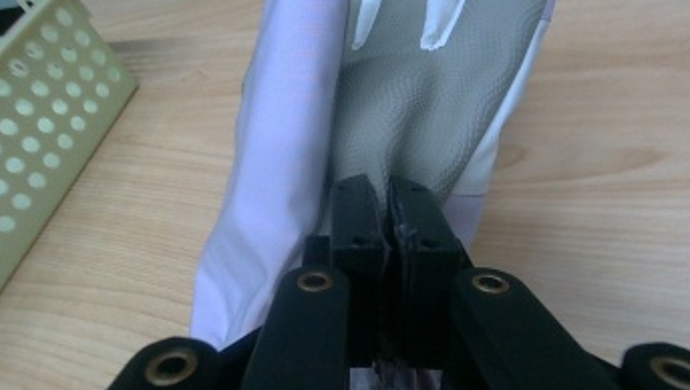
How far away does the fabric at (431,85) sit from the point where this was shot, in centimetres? About 10.7 centimetres from the camera.
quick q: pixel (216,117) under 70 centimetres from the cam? Yes.
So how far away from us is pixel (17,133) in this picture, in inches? The camera is 9.5 inches from pixel (17,133).
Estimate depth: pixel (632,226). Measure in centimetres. That's 16.6 centimetres.
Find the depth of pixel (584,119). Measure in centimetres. 19.8 centimetres.
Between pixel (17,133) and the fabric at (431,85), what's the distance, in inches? 9.7 inches
